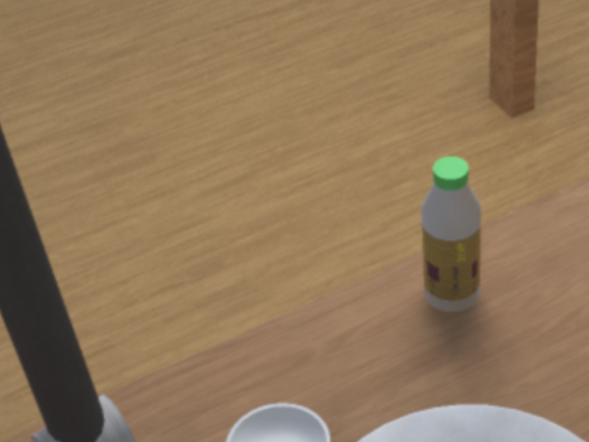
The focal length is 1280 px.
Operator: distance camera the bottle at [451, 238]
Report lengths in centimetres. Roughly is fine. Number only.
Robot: 110
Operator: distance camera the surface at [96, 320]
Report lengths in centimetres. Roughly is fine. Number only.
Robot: 250
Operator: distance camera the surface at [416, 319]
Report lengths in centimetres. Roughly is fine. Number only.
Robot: 116
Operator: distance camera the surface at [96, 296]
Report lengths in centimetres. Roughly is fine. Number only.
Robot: 255
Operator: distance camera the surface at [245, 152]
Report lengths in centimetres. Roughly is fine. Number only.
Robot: 284
